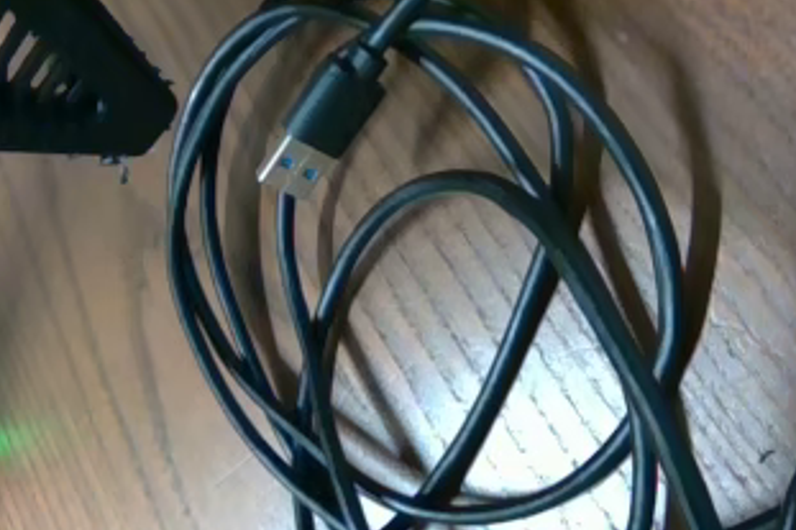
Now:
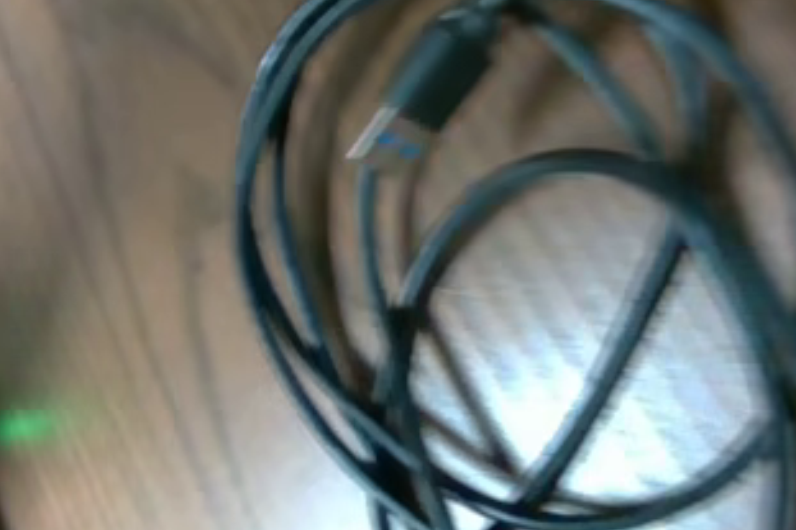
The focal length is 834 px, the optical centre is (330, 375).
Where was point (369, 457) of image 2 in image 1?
[292, 459]
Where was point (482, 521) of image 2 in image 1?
[390, 515]
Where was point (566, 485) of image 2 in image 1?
[469, 480]
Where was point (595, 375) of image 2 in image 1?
[492, 377]
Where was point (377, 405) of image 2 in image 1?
[300, 411]
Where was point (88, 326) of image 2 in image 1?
[43, 343]
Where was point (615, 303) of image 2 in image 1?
[507, 310]
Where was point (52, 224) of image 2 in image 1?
[10, 247]
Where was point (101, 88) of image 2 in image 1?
hidden
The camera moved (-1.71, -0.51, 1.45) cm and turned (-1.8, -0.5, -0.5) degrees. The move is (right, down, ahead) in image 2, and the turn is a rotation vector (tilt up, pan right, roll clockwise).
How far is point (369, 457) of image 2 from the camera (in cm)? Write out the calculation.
In image 1: (292, 459)
Lens distortion: small
Without the rotation = (292, 459) rotated by (1.8, 0.5, 0.5) degrees = (299, 432)
Parallax in x = 299 - 369 = -70 px
Pixels from centre = 299 - 330 = -31 px
Depth = (focal length * move right - pixels from centre * move ahead) / parallax = (834 * (-1.71) - (-31) * 1.45) / (-70) = (-1426.14 - (-44.95)) / (-70) = -1381.19 / (-70) = 19.7 cm
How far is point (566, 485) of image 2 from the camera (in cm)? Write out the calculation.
In image 1: (469, 480)
Lens distortion: small
Without the rotation = (469, 480) rotated by (1.8, 0.5, 0.5) degrees = (475, 455)
Parallax in x = 475 - 566 = -91 px
Pixels from centre = 475 - 330 = 145 px
Depth = (focal length * move right - pixels from centre * move ahead) / parallax = (834 * (-1.71) - 145 * 1.45) / (-91) = (-1426.14 - 210.25) / (-91) = -1636.39 / (-91) = 18.0 cm
